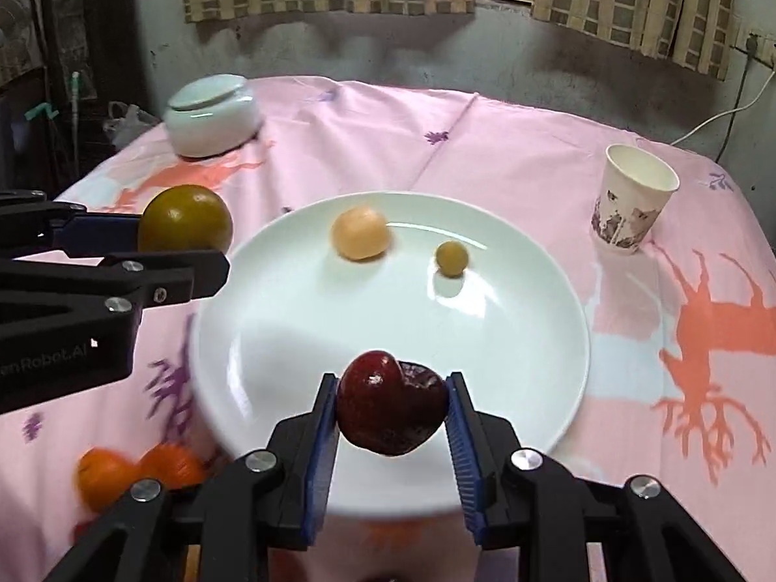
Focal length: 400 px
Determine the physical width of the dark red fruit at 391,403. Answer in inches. 1.2 inches.
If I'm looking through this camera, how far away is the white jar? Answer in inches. 16.9 inches.
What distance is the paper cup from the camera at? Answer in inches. 10.5 inches.
